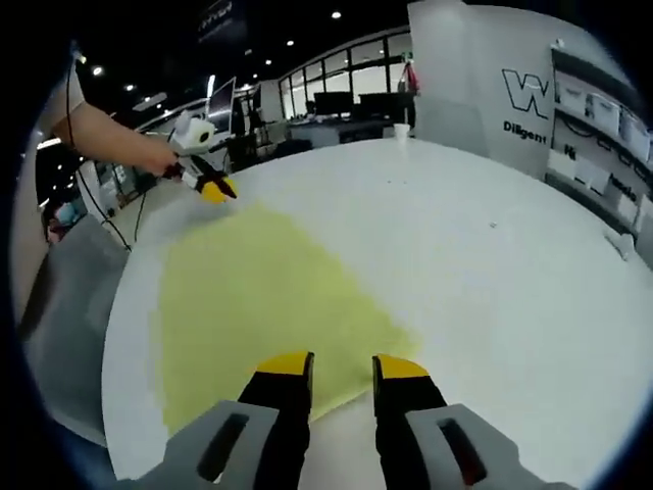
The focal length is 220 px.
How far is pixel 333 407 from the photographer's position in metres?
0.12

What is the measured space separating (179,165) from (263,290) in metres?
0.30

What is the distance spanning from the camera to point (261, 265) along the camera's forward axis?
0.786 feet

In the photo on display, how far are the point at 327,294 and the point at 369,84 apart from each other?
4.36 metres

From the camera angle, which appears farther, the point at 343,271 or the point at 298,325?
the point at 343,271

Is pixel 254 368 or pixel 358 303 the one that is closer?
pixel 254 368

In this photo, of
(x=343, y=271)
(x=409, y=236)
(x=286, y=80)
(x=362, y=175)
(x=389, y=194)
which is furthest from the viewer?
(x=286, y=80)

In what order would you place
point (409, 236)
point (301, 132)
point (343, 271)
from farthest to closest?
point (301, 132), point (409, 236), point (343, 271)

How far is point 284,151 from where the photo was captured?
8.268 ft

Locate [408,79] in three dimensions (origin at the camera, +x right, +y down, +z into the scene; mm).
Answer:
(807, -2032, 1761)

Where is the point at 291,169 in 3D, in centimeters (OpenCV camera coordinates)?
(-13.2, -24.1, 56.3)

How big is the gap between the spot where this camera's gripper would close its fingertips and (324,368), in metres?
0.04

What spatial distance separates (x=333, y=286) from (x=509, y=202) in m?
0.42

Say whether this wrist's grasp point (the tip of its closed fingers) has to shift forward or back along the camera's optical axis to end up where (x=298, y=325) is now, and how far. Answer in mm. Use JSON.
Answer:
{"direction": "forward", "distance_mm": 47}

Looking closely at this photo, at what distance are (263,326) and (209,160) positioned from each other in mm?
350

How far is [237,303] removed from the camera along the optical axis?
0.20 m

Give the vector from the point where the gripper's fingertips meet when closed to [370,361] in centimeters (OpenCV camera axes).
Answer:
(1.2, 2.1, 1.4)

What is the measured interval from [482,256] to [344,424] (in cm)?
23.5

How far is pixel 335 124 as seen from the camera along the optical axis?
1.98 meters

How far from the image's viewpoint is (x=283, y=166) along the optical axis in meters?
0.61

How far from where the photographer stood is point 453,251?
238 millimetres

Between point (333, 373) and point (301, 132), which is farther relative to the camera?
point (301, 132)

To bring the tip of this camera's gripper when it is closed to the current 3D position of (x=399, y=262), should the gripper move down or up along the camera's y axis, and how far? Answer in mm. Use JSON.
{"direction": "up", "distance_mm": 48}

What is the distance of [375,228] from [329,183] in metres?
0.21

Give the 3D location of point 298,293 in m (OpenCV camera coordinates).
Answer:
(-0.038, 0.036, 0.203)

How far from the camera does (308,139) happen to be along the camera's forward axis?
93.55 inches

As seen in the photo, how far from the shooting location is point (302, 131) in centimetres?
239.1
